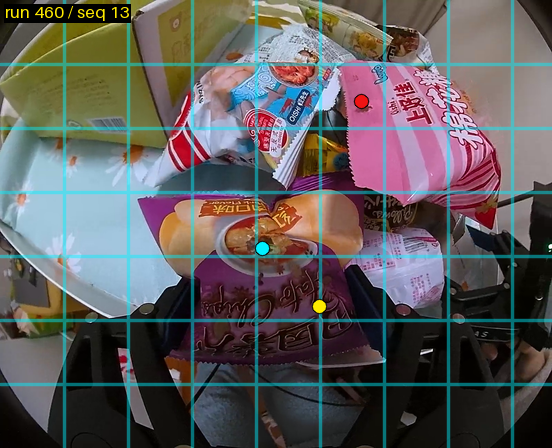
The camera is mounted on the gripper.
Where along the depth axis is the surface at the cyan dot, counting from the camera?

Around 92 mm

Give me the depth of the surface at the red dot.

Around 93 mm

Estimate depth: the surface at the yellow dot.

Around 82 mm

